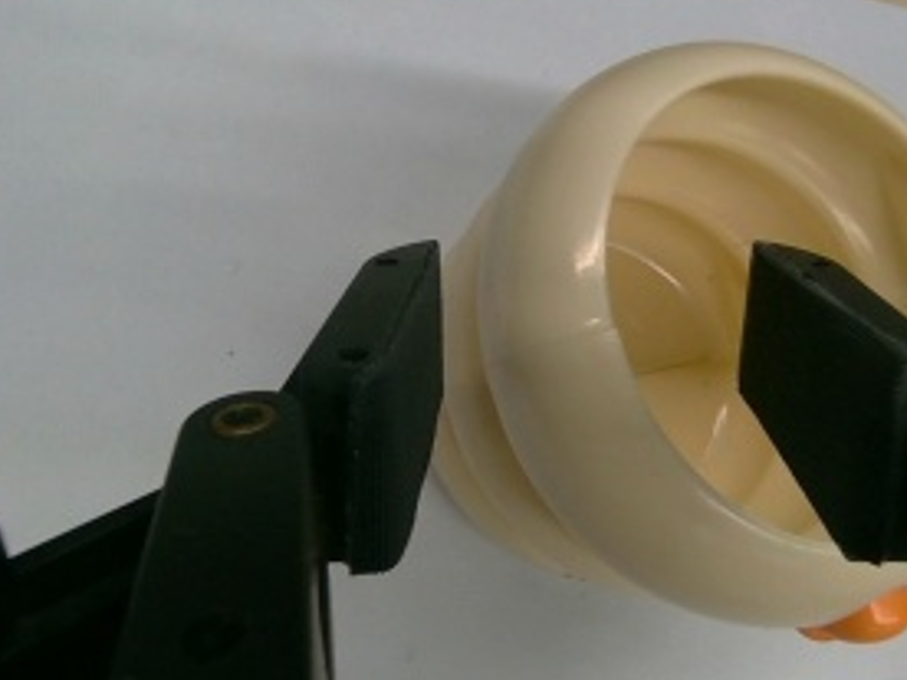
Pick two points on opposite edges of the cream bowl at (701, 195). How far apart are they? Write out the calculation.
Actual size ≈ 9.6 cm
Edge pixels: (620, 582), (833, 70)
Size in the image = √((833 - 620)² + (582 - 70)²) = 555 px
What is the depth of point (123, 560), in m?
0.07
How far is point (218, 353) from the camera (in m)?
0.17
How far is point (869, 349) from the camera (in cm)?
8.1
